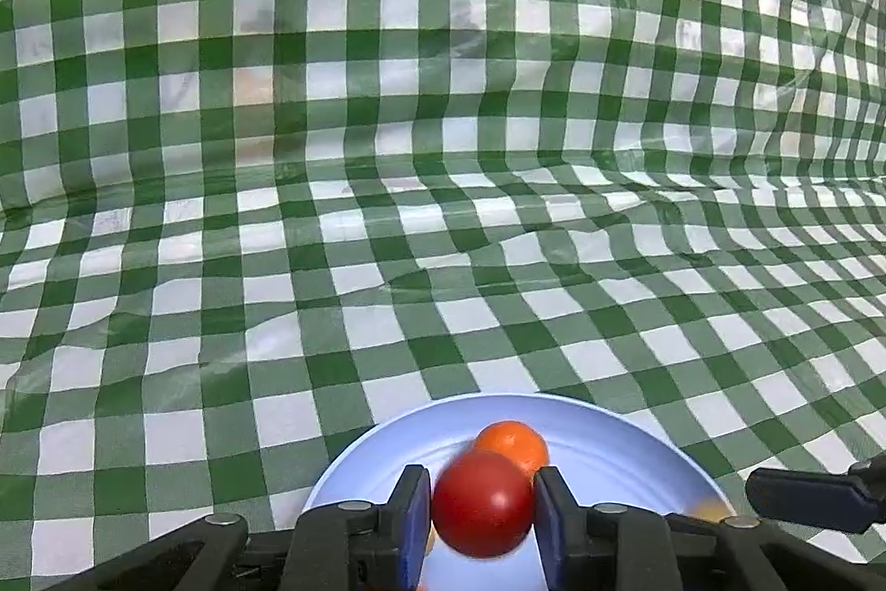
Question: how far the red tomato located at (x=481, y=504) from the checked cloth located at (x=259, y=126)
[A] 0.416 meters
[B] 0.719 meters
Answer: A

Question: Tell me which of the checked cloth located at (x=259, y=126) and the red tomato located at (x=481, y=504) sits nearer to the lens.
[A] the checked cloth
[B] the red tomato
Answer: B

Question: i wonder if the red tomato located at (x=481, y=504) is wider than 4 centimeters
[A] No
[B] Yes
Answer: A

